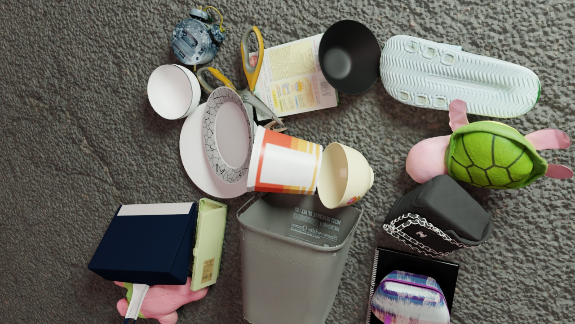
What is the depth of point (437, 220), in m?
0.609
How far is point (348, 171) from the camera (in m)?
0.708
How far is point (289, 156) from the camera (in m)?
0.703
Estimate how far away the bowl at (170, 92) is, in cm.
86.3
